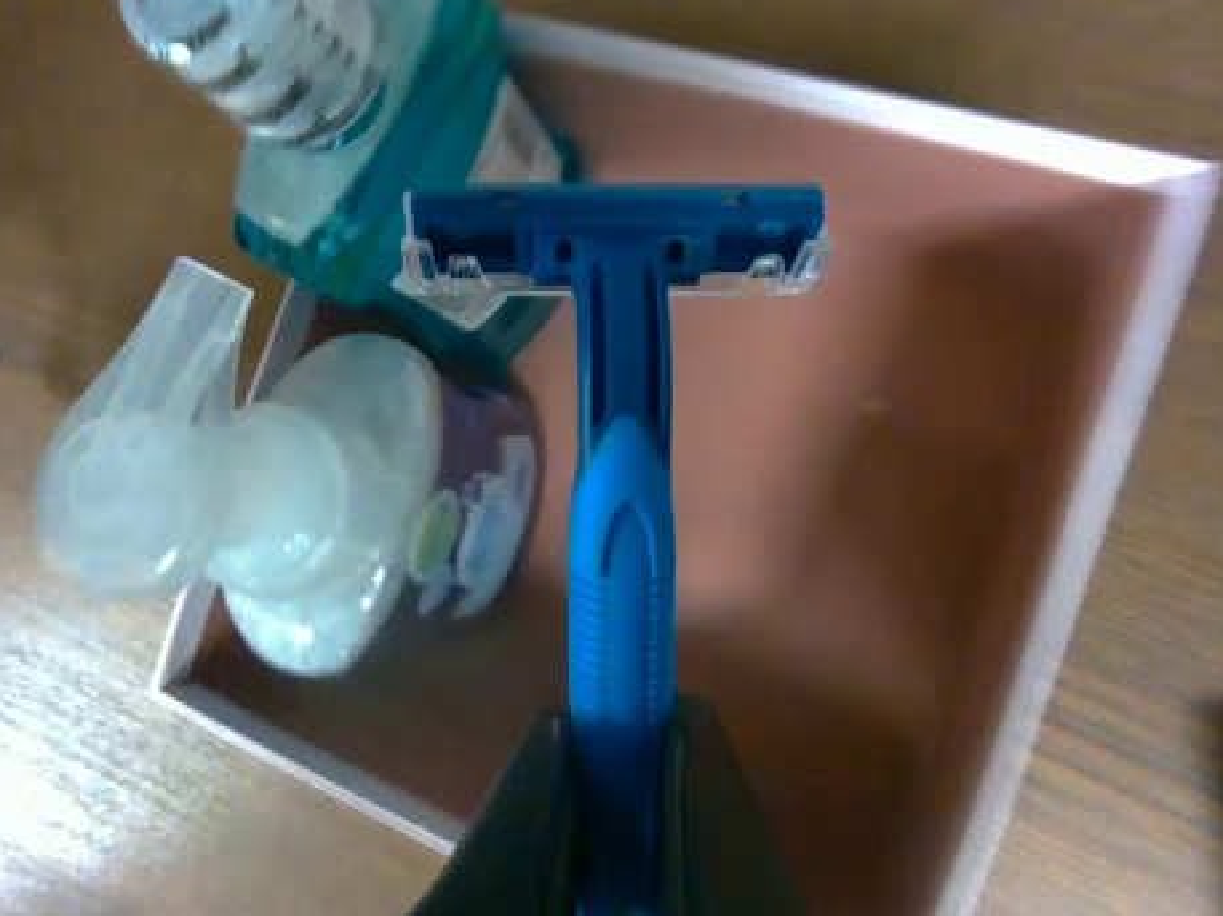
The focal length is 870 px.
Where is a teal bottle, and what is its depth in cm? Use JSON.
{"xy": [345, 54], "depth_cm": 15.2}
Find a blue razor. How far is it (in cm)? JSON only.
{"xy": [607, 247], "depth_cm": 8.8}
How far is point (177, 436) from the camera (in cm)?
14.7
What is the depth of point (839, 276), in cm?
27.7
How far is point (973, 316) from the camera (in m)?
0.26
